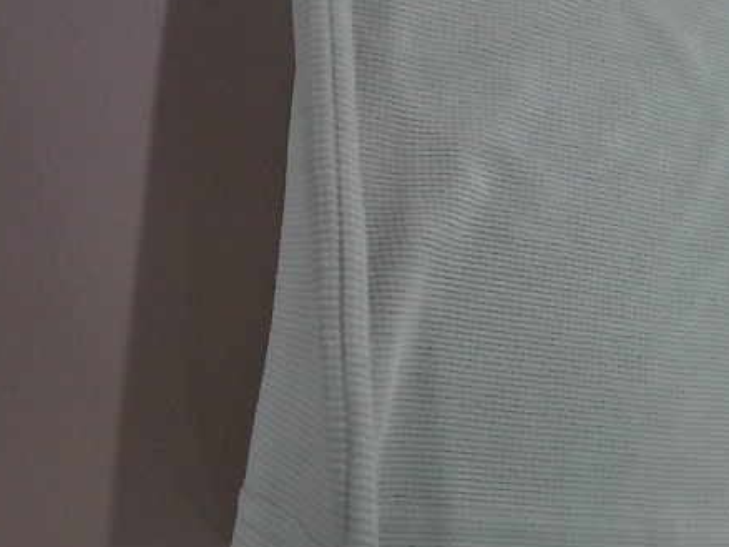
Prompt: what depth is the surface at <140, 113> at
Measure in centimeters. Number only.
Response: 20.1

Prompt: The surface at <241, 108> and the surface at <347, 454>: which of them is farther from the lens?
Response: surface at <241, 108>

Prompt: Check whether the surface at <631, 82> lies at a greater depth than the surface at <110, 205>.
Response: Yes

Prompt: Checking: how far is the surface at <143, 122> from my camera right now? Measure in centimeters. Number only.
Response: 20.2

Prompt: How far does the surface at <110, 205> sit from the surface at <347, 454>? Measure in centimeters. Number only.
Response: 9.0

